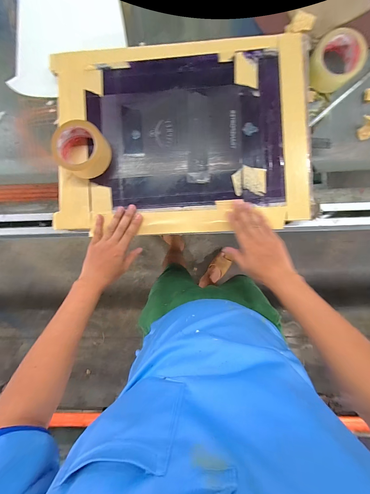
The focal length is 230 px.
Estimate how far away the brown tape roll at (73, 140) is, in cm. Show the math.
Endpoints: (51, 149), (111, 149)
True span ≈ 12.7 cm
Span in the image = 111 - 51 = 60 px
Depth = focal length * true span / span in the image = 230 * 12.7 / 60 = 48.7 cm
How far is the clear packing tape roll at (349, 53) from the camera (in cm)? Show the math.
Endpoints: (337, 28), (337, 90)
True span ≈ 13.2 cm
Span in the image = 90 - 28 = 62 px
Depth = focal length * true span / span in the image = 230 * 13.2 / 62 = 49.0 cm
